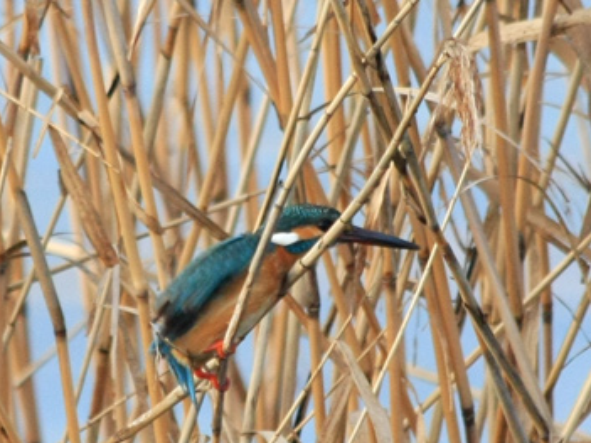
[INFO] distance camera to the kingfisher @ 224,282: 78 centimeters
